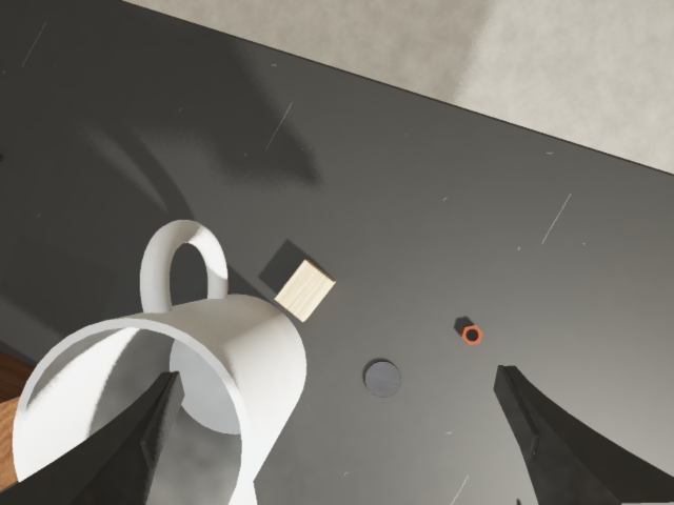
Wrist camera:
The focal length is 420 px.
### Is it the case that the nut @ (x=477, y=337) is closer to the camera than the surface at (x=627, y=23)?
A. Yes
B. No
A

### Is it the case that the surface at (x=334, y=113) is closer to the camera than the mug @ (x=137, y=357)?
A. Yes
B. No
B

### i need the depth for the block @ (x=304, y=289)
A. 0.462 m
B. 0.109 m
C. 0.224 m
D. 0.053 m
C

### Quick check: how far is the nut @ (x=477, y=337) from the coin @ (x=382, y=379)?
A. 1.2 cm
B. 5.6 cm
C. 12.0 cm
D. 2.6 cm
B

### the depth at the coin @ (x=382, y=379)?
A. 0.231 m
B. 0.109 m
A

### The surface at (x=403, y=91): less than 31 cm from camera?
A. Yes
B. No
A

